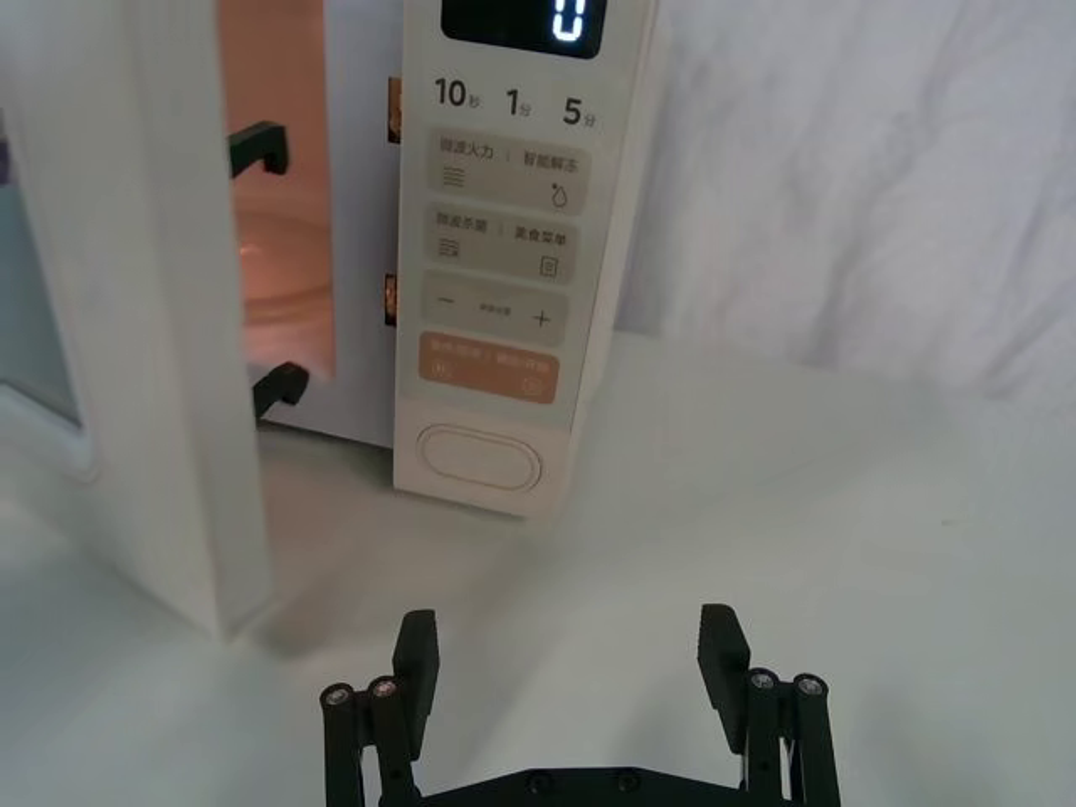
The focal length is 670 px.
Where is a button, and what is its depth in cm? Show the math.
Position in the image: (464, 454)
Opposite edges: (417, 444), (540, 471)
Size in pixels = √((540 - 417)² + (471 - 444)²) = 126 px
Real size ≈ 5.7 cm
Depth = focal length × real size / size in pixels = 670 × 5.7 / 126 = 30.3 cm
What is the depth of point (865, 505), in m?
0.379
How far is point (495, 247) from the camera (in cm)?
24.7
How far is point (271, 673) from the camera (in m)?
0.240
